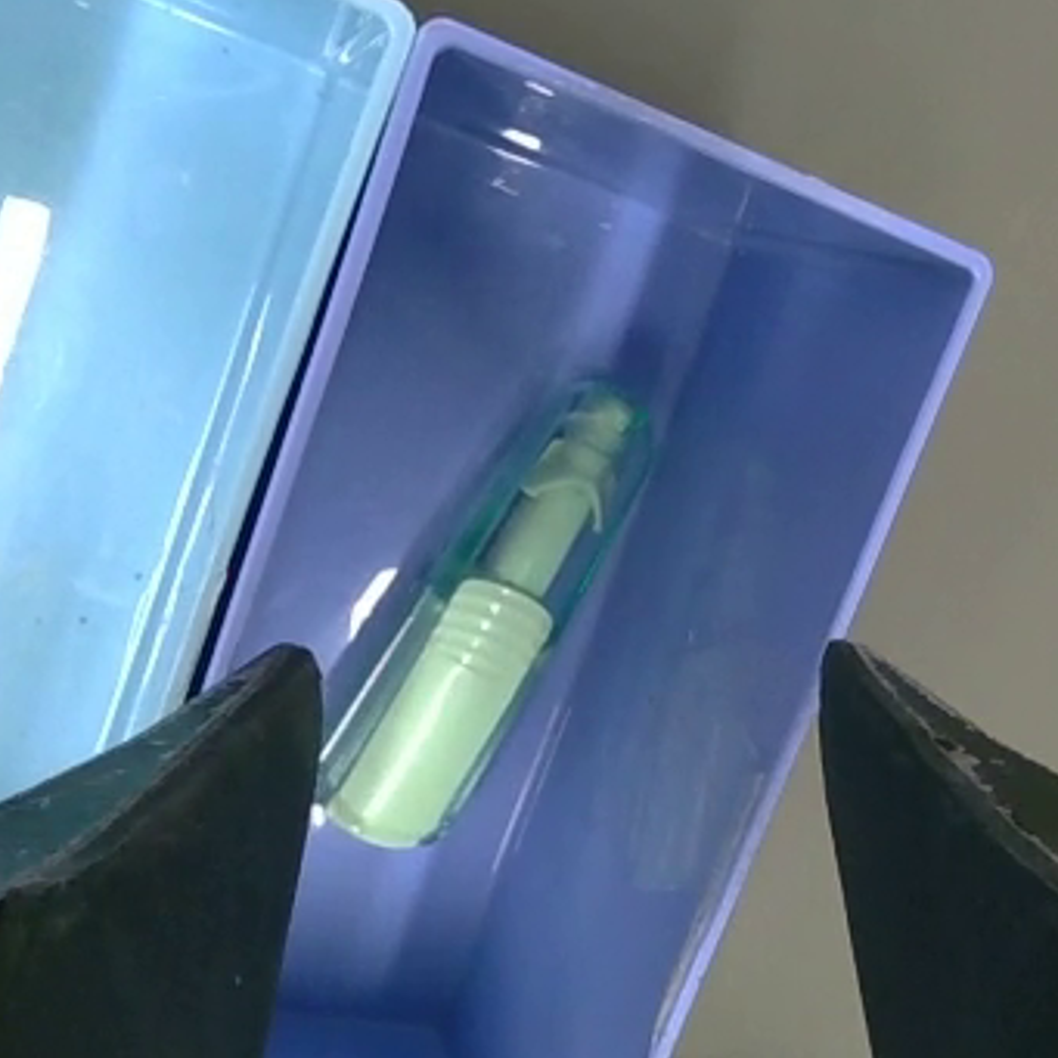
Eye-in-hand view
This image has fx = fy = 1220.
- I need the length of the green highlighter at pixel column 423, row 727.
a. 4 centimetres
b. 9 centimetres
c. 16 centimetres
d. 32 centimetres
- b.
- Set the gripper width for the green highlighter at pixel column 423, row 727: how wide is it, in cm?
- 2 centimetres
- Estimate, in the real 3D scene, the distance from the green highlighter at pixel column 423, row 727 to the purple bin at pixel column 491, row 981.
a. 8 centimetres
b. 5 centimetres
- b.
